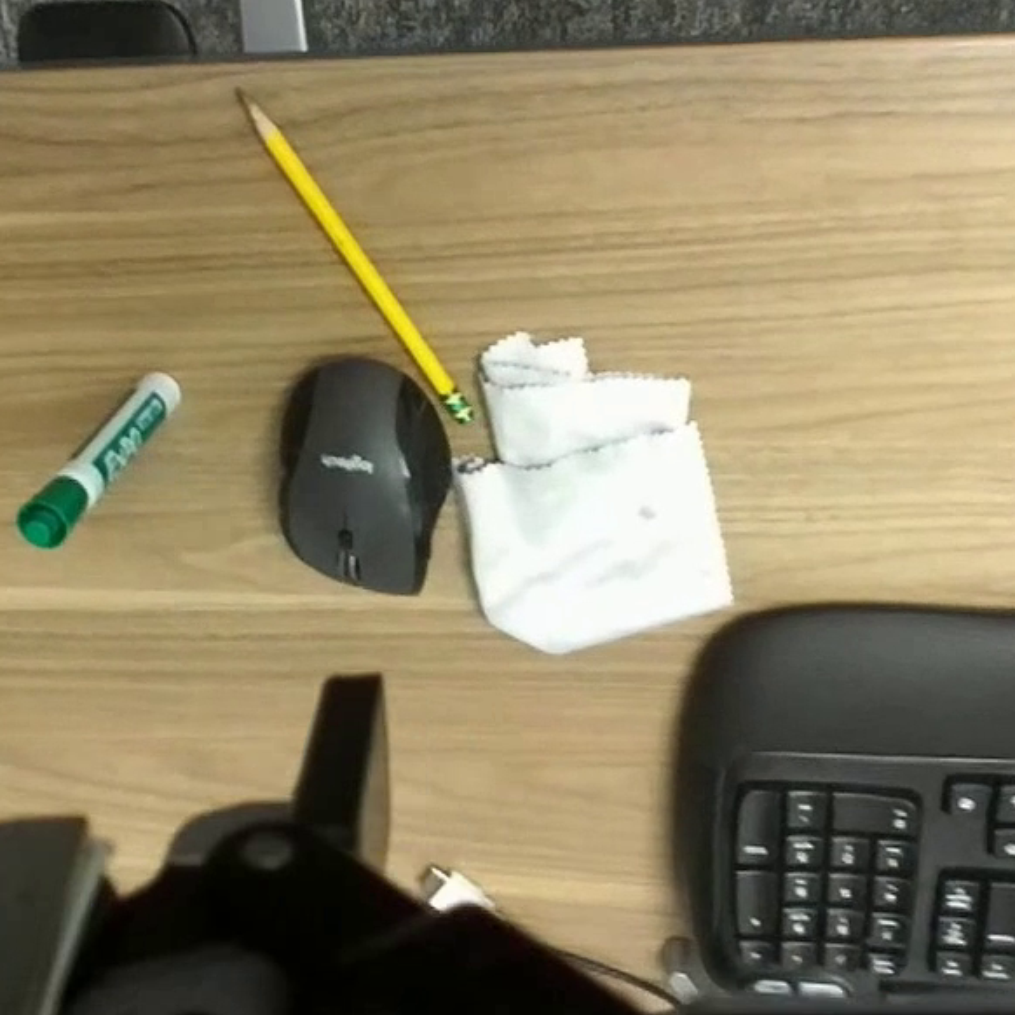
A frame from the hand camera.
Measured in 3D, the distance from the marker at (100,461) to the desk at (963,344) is 32 centimeters.
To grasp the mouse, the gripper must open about 7 centimeters.
